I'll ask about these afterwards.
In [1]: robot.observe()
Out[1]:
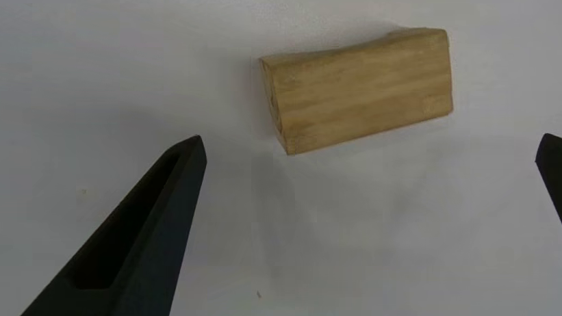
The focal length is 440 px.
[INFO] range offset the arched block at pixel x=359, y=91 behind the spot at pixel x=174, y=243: 3.9 centimeters
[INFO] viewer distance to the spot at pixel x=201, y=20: 15.3 centimeters
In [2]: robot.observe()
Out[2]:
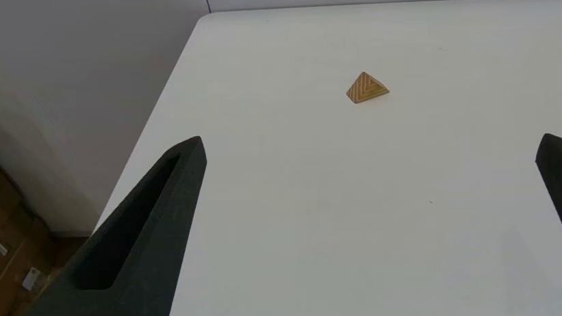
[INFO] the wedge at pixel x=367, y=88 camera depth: 51.4 centimeters
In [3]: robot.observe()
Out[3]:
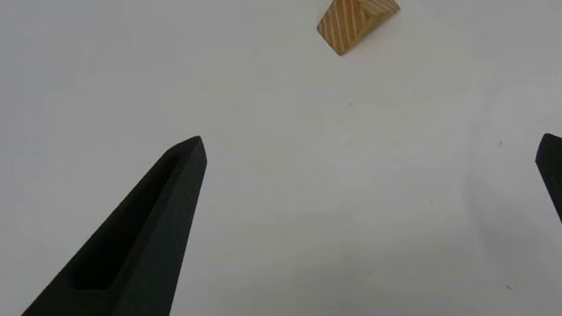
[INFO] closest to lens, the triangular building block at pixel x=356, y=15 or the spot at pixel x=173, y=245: the spot at pixel x=173, y=245
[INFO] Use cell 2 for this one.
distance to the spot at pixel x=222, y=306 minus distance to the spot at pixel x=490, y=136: -9.1 centimeters
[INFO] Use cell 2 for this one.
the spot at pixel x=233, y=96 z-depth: 56.1 centimeters
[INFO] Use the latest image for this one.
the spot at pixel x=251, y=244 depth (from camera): 26.7 centimeters
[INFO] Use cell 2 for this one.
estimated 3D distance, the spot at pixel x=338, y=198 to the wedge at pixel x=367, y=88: 16.3 centimeters
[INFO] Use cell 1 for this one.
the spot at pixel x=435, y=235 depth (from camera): 19.2 centimeters
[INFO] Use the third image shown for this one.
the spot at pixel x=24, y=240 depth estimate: 29.9 centimeters
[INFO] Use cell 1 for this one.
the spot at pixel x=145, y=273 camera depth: 8.5 centimeters
